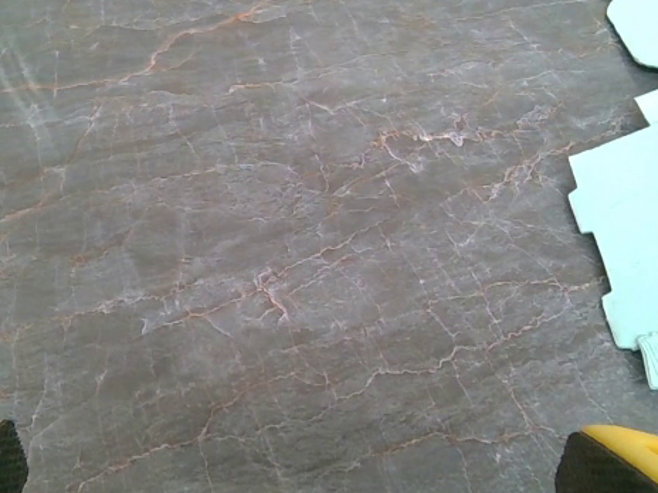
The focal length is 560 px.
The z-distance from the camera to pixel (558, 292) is 20 cm.
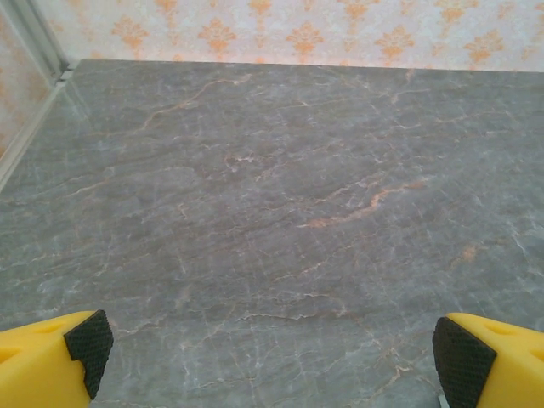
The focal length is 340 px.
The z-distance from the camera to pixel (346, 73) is 54 cm.
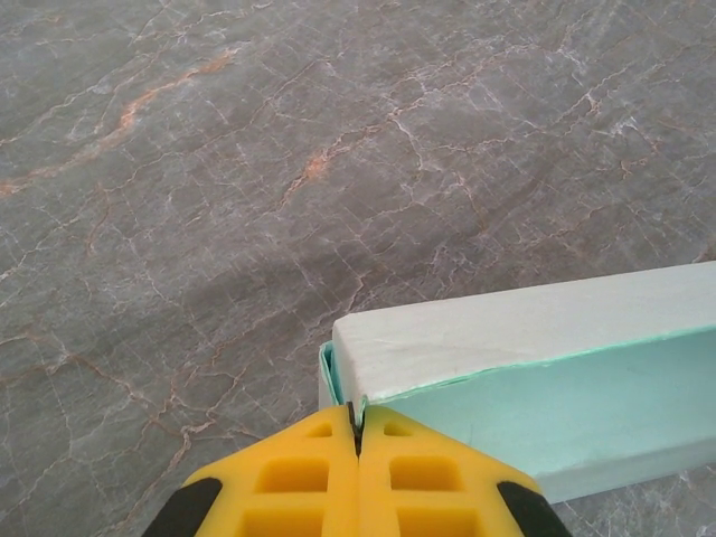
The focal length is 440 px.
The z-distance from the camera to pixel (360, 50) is 29 cm.
